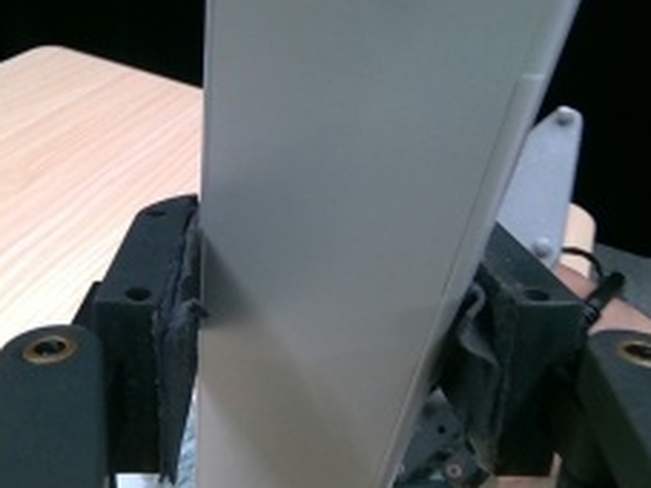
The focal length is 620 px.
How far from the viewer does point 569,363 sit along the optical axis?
0.274 feet

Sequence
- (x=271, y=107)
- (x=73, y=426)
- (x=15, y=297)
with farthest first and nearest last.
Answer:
(x=15, y=297), (x=271, y=107), (x=73, y=426)

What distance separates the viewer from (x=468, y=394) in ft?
0.30

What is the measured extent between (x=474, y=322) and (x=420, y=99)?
3.6 cm

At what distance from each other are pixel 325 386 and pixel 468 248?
3.6 cm

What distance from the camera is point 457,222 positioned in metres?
0.08

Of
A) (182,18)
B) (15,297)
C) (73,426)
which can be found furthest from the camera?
(182,18)

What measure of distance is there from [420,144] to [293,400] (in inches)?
2.14

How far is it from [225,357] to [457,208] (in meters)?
0.05

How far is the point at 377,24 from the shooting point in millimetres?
68

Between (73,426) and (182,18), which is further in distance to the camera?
(182,18)

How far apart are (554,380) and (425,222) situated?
0.03 m

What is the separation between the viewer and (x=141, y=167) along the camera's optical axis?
0.51 metres

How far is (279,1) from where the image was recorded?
71 millimetres

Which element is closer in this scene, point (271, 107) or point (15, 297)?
point (271, 107)

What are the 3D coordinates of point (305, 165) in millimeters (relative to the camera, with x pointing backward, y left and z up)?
(-81, 3, 10)

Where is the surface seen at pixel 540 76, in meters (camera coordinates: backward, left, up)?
(-0.068, -0.022, 0.018)

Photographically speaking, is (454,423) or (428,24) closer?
(428,24)

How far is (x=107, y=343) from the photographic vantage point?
74 millimetres

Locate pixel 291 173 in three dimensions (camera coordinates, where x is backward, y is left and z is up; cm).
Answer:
(-8.2, 0.5, 0.9)

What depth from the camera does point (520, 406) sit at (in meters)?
0.09

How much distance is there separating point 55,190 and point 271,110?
1.442 feet

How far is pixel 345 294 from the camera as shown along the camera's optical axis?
9.0cm
